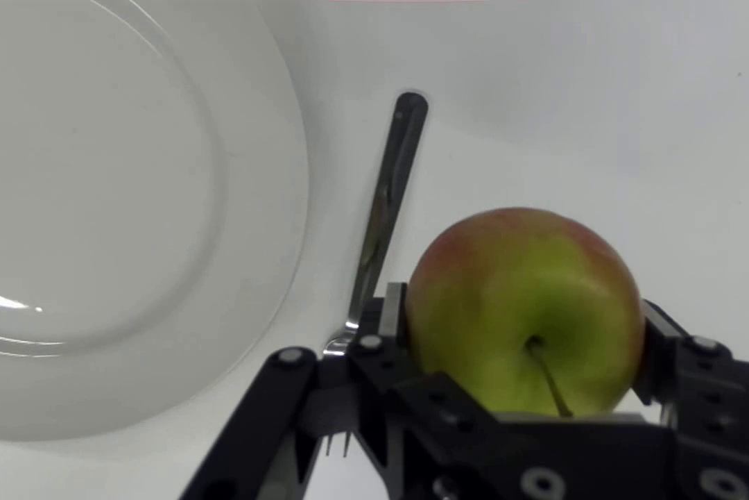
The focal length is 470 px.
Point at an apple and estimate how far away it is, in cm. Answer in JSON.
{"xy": [521, 299], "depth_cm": 12.5}
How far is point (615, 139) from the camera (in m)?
0.246
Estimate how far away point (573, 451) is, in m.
0.082
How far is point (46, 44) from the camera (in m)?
0.202
